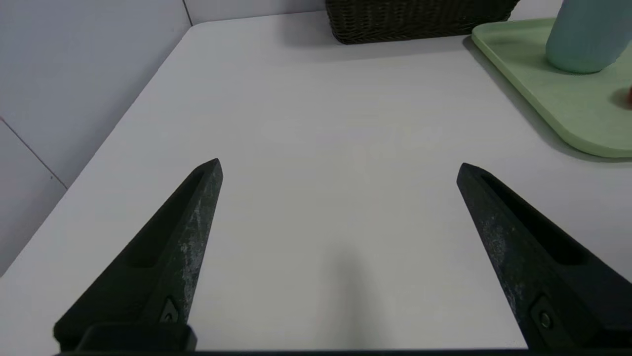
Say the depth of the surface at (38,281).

8.5 inches

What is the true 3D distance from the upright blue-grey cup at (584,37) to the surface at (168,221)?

15.9 inches

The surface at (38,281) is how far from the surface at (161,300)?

8.5 inches

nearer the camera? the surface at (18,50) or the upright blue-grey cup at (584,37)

The surface at (18,50)

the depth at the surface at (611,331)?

2.4 inches

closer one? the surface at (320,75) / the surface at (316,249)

The surface at (316,249)

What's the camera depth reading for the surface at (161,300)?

2.8 inches

